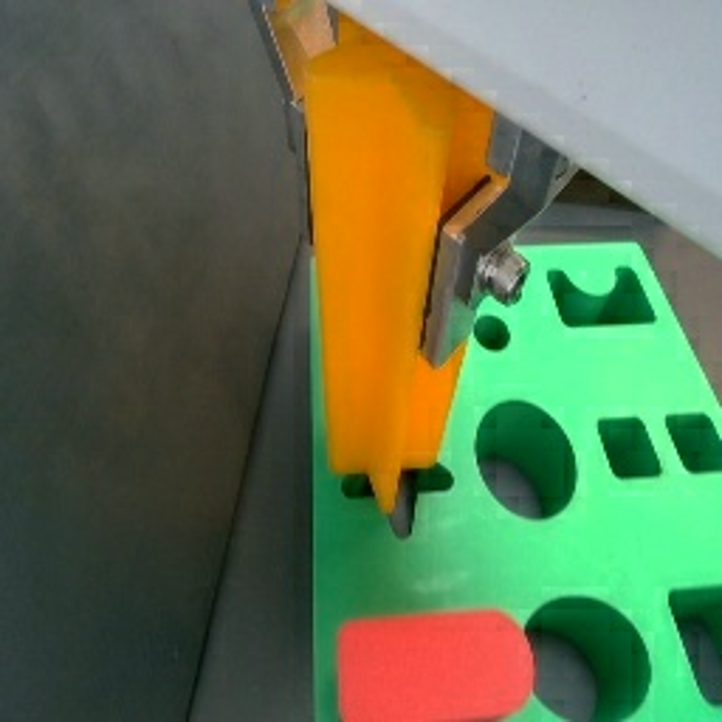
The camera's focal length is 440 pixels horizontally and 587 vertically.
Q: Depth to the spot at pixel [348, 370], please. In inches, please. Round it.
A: 6 in
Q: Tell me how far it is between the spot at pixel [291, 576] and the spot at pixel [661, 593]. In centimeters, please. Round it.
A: 18 cm
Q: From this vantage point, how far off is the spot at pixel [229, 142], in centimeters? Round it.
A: 33 cm
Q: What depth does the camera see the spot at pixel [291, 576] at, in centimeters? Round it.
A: 25 cm
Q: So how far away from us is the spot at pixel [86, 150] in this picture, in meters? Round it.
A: 0.24 m
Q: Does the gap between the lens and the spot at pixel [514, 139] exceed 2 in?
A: Yep
